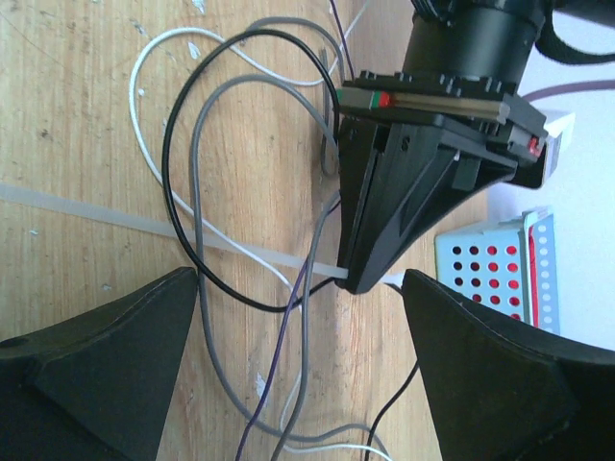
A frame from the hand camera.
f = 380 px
Measured from the camera, pixel (x=327, y=54) is 24 cm away.
distance from pixel (x=59, y=344) to pixel (x=104, y=193) is roughly 7 cm
When pixel (x=104, y=193) and pixel (x=59, y=344) are compared by distance to the camera, the closer is pixel (x=59, y=344).
The camera sees pixel (x=11, y=229) at a depth of 11 cm.
Pixel (x=194, y=383) sits 16 cm from the camera.
